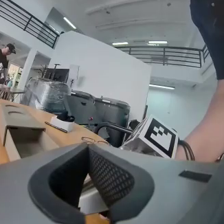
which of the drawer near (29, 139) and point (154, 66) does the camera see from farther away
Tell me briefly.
From the camera's viewpoint, the farther of the drawer near (29, 139) and point (154, 66) is point (154, 66).

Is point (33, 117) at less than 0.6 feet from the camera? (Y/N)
N

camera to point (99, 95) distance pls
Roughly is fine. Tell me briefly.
The estimated depth of point (99, 95) from the camera is 11 feet.

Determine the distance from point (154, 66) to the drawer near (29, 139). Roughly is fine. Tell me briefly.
Going straight from point (154, 66) to the drawer near (29, 139) covers 17 feet.

